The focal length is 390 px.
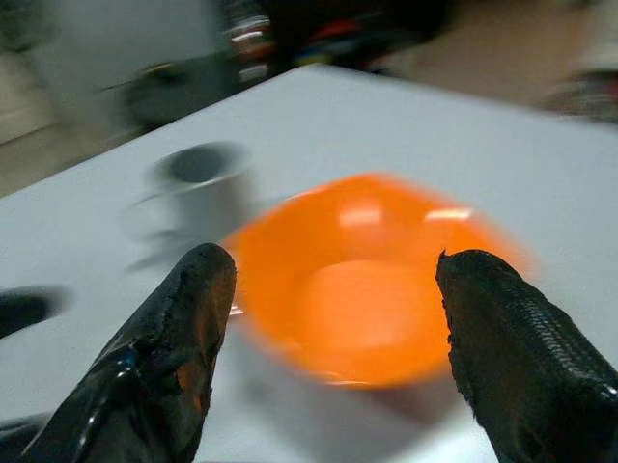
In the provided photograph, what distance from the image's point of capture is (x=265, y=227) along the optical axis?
1.022 ft

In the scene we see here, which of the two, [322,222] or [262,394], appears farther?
[322,222]

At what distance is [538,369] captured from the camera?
60 millimetres

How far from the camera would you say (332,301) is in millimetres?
299

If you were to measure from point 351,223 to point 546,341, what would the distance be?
0.266 meters

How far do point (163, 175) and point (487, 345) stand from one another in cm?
32.2

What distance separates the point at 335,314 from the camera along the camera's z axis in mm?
290

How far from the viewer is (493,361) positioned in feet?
0.238

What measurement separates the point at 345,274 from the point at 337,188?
2.88 inches

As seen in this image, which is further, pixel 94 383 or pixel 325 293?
pixel 325 293

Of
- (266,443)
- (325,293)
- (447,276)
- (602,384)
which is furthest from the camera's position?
(325,293)

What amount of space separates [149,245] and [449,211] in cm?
28.0

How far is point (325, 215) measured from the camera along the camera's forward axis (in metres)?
0.328

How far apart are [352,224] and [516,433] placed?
26.3 centimetres

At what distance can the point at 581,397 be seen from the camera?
55 millimetres

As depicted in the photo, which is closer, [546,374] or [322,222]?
[546,374]

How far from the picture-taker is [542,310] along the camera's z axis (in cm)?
6.7

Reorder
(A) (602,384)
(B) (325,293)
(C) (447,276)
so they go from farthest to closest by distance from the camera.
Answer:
(B) (325,293), (C) (447,276), (A) (602,384)

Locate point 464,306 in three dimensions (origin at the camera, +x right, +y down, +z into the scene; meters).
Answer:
(0.034, 0.017, 0.085)

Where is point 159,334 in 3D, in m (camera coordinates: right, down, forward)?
(-0.024, 0.017, 0.063)

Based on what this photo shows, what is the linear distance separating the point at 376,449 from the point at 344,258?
14.6cm

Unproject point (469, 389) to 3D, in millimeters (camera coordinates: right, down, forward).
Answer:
(35, 35, 83)

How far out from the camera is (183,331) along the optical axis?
6.8cm
